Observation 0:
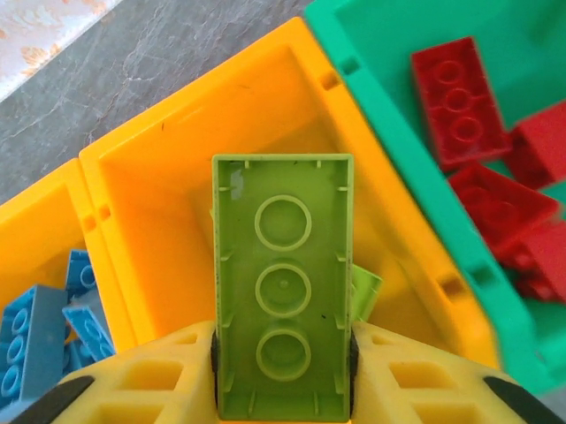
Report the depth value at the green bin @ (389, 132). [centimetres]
12.5
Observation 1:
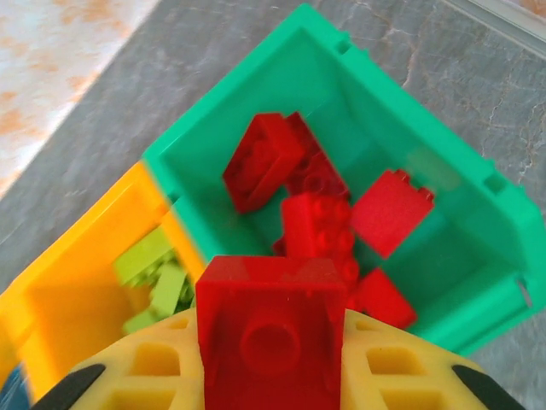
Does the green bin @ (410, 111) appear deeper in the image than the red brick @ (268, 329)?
yes
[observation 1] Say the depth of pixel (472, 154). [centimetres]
12.9
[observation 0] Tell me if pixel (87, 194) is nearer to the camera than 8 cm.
no
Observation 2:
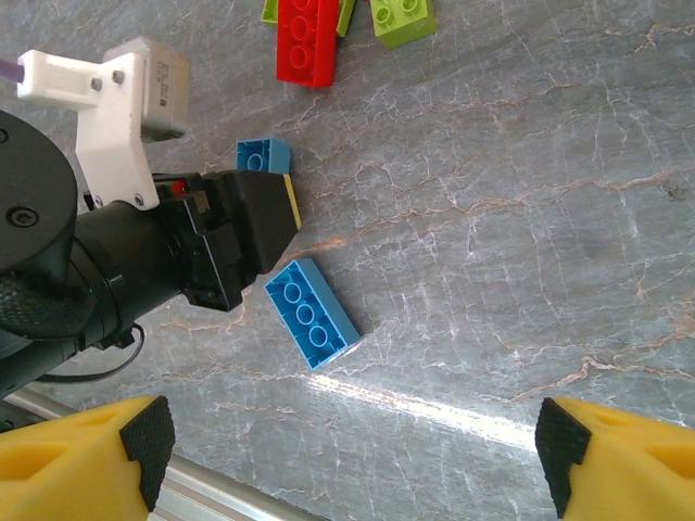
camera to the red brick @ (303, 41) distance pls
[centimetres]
25.8
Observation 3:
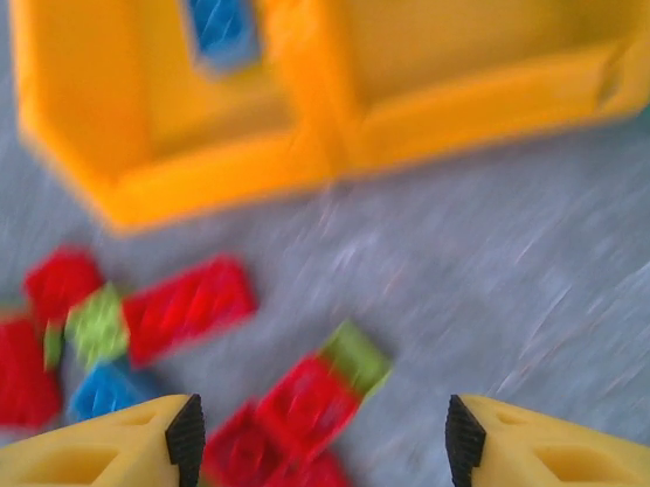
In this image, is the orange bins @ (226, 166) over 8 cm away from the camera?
yes
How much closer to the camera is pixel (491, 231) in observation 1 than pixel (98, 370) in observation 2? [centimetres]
25.6
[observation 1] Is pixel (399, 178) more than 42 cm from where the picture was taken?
no
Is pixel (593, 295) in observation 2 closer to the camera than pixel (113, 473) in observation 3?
no
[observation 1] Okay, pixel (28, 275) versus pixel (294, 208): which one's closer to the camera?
pixel (294, 208)
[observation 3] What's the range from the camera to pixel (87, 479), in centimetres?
7.1
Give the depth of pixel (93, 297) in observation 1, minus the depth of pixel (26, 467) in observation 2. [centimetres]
16.4
